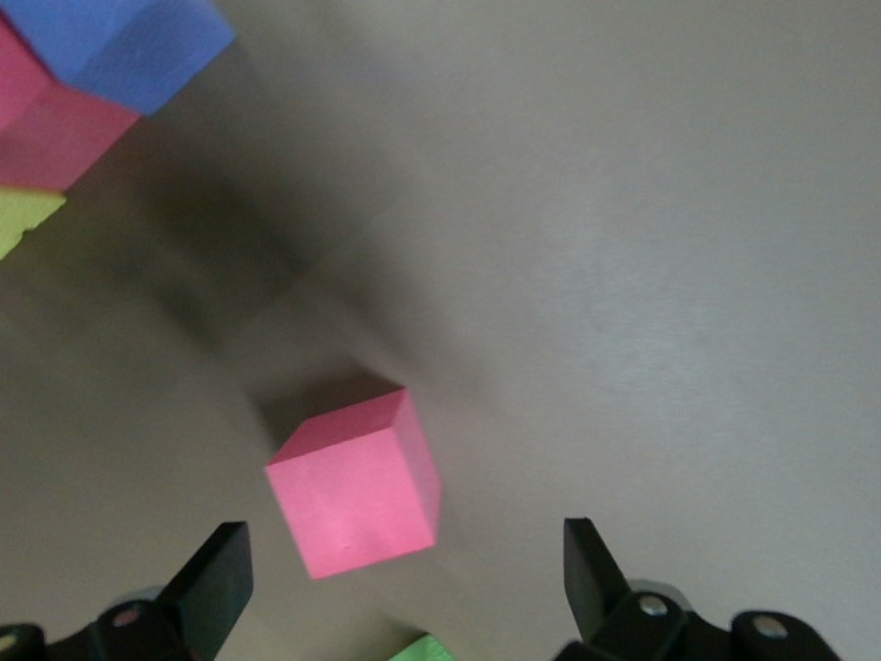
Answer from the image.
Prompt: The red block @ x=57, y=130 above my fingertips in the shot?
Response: yes

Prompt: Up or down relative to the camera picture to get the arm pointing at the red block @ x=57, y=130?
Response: up

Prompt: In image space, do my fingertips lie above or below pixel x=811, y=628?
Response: above

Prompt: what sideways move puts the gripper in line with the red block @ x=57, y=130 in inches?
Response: 6.1 to the left

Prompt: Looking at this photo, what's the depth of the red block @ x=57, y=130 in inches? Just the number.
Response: 9.0

